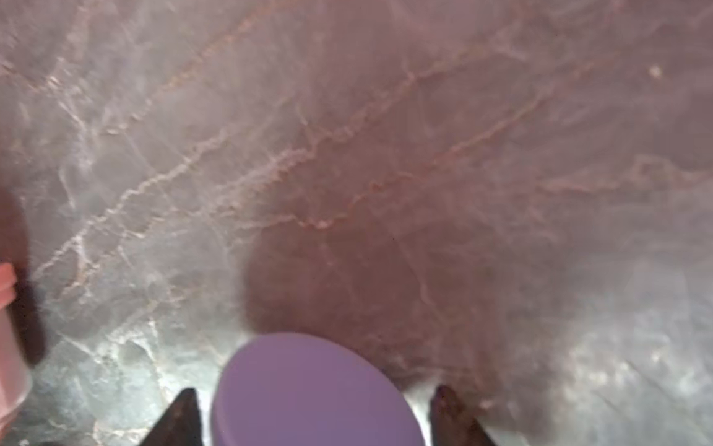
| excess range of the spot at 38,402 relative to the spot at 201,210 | 3 cm |
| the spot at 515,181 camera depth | 9 cm |
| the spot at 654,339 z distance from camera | 10 cm |
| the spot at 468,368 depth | 10 cm |
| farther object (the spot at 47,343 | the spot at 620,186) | the spot at 47,343 |
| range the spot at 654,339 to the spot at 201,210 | 11 cm |
